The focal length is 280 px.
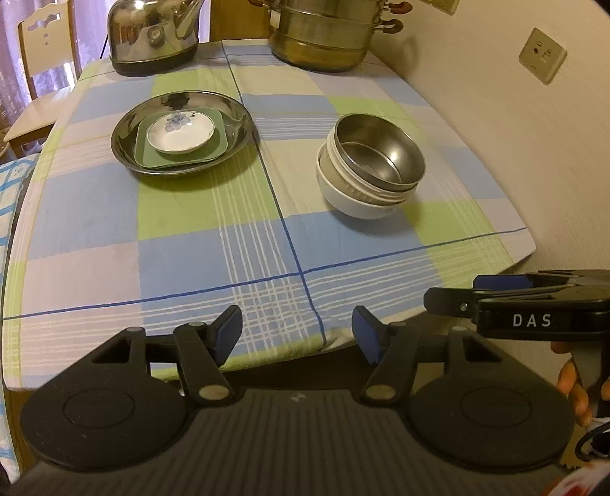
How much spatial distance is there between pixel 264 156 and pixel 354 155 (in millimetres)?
133

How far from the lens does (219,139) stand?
0.390m

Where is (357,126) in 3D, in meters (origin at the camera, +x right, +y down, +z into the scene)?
(0.073, -0.141, 0.322)

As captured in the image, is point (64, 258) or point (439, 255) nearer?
point (64, 258)

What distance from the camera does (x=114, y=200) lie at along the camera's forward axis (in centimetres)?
30.9

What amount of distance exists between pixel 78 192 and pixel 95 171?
42mm

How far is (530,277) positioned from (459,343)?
0.161 meters

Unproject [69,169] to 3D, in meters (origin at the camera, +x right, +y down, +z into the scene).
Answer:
(-0.350, -0.110, 0.320)

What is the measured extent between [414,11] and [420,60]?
0.502 feet

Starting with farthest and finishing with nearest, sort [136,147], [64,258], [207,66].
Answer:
[207,66] → [136,147] → [64,258]

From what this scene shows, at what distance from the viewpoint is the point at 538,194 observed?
1.269 ft

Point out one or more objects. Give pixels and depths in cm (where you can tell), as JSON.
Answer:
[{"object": "small white flowered dish", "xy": [181, 133], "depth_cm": 38.5}, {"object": "steel bowl", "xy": [381, 152], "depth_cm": 34.5}, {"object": "wooden chair", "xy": [41, 57]}, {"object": "green square plate", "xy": [146, 154], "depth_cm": 35.2}, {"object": "steel plate", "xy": [126, 152], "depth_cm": 32.6}, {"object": "socket", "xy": [541, 55]}]

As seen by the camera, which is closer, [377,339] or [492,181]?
[377,339]

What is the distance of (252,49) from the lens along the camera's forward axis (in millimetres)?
607

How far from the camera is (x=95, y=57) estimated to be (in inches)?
40.97

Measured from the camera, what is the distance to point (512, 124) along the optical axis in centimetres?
40.5

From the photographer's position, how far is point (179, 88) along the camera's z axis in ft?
1.532

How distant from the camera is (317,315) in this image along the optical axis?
0.922 feet
